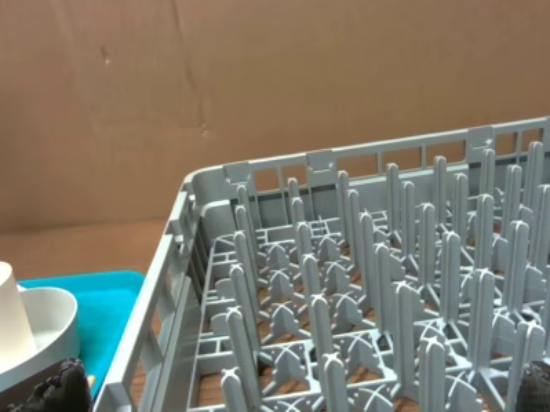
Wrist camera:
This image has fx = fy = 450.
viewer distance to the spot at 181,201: 16.8 in
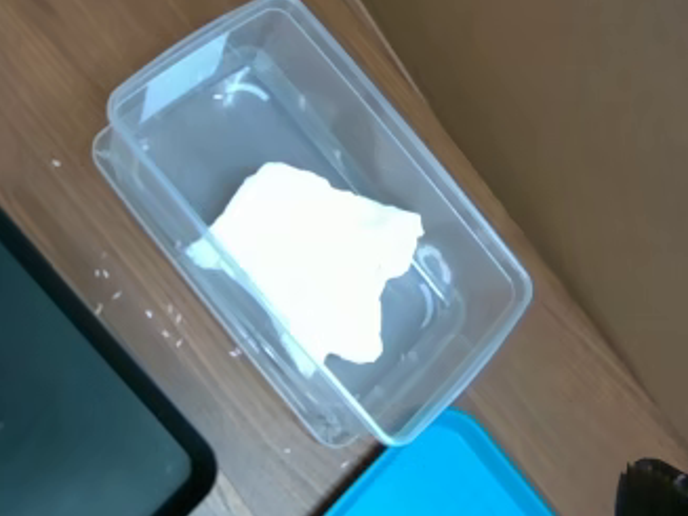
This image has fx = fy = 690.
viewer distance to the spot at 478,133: 26.9 in
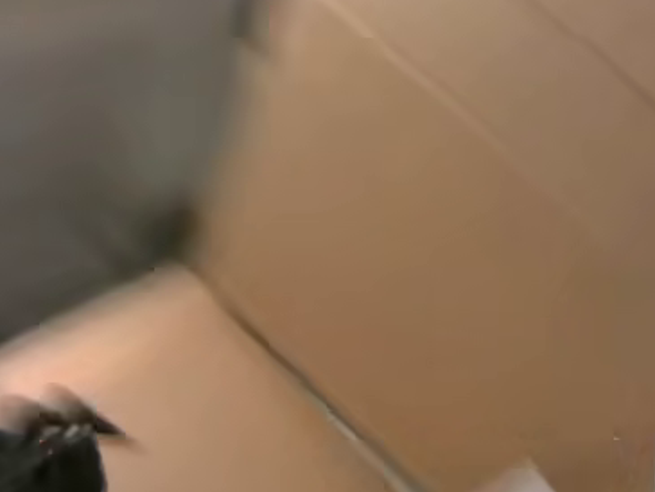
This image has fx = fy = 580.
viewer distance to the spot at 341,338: 38.4 in
